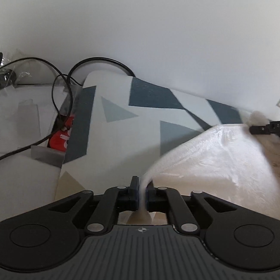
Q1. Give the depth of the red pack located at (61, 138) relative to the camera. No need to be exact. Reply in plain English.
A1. Close to 21 cm.

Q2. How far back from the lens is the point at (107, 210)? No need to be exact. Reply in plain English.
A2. That's 7 cm.

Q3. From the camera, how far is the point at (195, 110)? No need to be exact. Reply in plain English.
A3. Maybe 31 cm.

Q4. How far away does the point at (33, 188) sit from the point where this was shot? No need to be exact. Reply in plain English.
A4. 14 cm from the camera.

